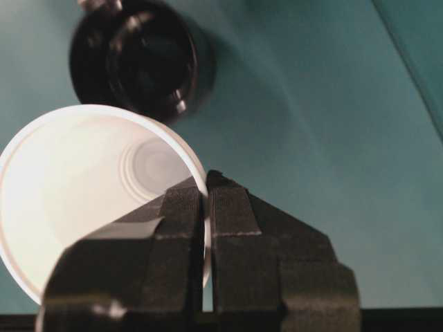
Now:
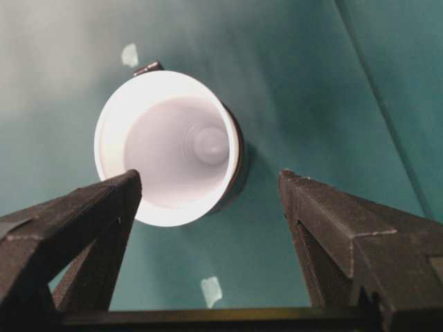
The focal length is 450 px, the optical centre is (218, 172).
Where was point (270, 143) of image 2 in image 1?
[238, 32]
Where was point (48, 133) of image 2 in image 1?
[10, 64]
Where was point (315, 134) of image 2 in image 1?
[284, 12]
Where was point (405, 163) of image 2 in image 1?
[385, 27]
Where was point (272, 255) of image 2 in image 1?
[259, 148]
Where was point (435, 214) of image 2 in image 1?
[420, 78]
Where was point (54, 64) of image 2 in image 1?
out of view
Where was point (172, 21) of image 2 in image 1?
out of view
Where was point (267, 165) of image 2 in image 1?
[239, 57]
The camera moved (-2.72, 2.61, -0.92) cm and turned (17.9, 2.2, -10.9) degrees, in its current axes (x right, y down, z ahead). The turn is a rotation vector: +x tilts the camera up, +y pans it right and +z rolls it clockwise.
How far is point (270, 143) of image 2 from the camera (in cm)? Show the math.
In image 1: (238, 32)
Lens distortion: small
Corrected for the turn = (238, 32) rotated by (-17.9, -2.2, 10.9) degrees = (232, 181)
Parallax in x = 232 - 270 = -38 px
Pixels from centre = 232 - 218 = 14 px
Depth = (focal length × move right - pixels from centre × move ahead) / parallax = (450 × (-2.72) - 14 × (-0.92)) / (-38) = (-1224 - (-12.88)) / (-38) = -1211.12 / (-38) = 31.9 cm
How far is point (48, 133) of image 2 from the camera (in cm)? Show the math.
In image 1: (10, 64)
Lens distortion: small
Corrected for the turn = (10, 64) rotated by (-17.9, -2.2, 10.9) degrees = (8, 167)
Parallax in x = 8 - 48 = -40 px
Pixels from centre = 8 - 218 = -210 px
Depth = (focal length × move right - pixels from centre × move ahead) / parallax = (450 × (-2.72) - (-210) × (-0.92)) / (-40) = (-1224 - 193.2) / (-40) = -1417.2 / (-40) = 35.4 cm
